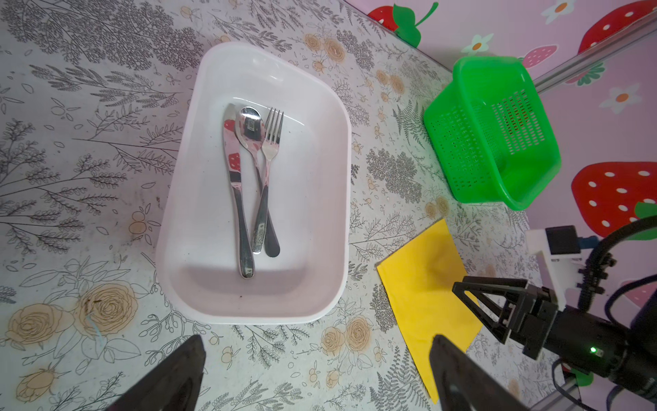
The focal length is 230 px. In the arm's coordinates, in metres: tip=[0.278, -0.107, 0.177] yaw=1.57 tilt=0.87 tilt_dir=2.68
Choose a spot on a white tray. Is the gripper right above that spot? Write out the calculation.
White tray: pixel (293, 290)
Where the gripper would land: (255, 320)
Offset right in the picture: about 0.057 m
Offset up in the picture: about 0.020 m
Picture right, in the arm's axes = (cos(yaw), sin(yaw)) = (cos(1.57), sin(1.57)) = (0.001, 1.000)
Picture up, in the arm's axes = (-sin(yaw), cos(yaw)) = (-1.000, 0.001)
Move = offset right * picture right + offset up * picture up = 0.057 * (0.001, 1.000) + 0.020 * (-1.000, 0.001) = (-0.020, 0.057) m
New position = tip + move = (0.278, -0.107) + (-0.020, 0.057) = (0.258, -0.050) m
Length of the move = sqrt((-0.020)^2 + 0.057^2) = 0.060 m
Lined up (within 0.02 m)? 0.060 >= 0.02, so no
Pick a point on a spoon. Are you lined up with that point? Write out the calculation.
Spoon: pixel (249, 126)
Where the gripper would land: (255, 320)
Offset right in the picture: about -0.008 m
Offset up in the picture: about 0.203 m
Picture right, in the arm's axes = (cos(yaw), sin(yaw)) = (cos(1.57), sin(1.57)) = (0.001, 1.000)
Picture up, in the arm's axes = (-sin(yaw), cos(yaw)) = (-1.000, 0.001)
Move = offset right * picture right + offset up * picture up = -0.008 * (0.001, 1.000) + 0.203 * (-1.000, 0.001) = (-0.203, -0.008) m
New position = tip + move = (0.278, -0.107) + (-0.203, -0.008) = (0.075, -0.115) m
Length of the move = sqrt((-0.203)^2 + (-0.008)^2) = 0.203 m
Lined up (within 0.02 m)? 0.203 >= 0.02, so no
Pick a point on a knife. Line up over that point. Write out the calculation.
Knife: pixel (231, 143)
Where the gripper would land: (255, 320)
Offset right in the picture: about -0.027 m
Offset up in the picture: about 0.175 m
Picture right, in the arm's axes = (cos(yaw), sin(yaw)) = (cos(1.57), sin(1.57)) = (0.001, 1.000)
Picture up, in the arm's axes = (-sin(yaw), cos(yaw)) = (-1.000, 0.001)
Move = offset right * picture right + offset up * picture up = -0.027 * (0.001, 1.000) + 0.175 * (-1.000, 0.001) = (-0.175, -0.027) m
New position = tip + move = (0.278, -0.107) + (-0.175, -0.027) = (0.103, -0.134) m
Length of the move = sqrt((-0.175)^2 + (-0.027)^2) = 0.177 m
Lined up already (within 0.02 m)? 0.177 >= 0.02, so no
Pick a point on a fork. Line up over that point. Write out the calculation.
Fork: pixel (274, 119)
Where the gripper would land: (255, 320)
Offset right in the picture: about 0.022 m
Offset up in the picture: about 0.223 m
Picture right, in the arm's axes = (cos(yaw), sin(yaw)) = (cos(1.57), sin(1.57)) = (0.001, 1.000)
Picture up, in the arm's axes = (-sin(yaw), cos(yaw)) = (-1.000, 0.001)
Move = offset right * picture right + offset up * picture up = 0.022 * (0.001, 1.000) + 0.223 * (-1.000, 0.001) = (-0.223, 0.022) m
New position = tip + move = (0.278, -0.107) + (-0.223, 0.022) = (0.055, -0.085) m
Length of the move = sqrt((-0.223)^2 + 0.022^2) = 0.224 m
Lined up already (within 0.02 m)? 0.224 >= 0.02, so no
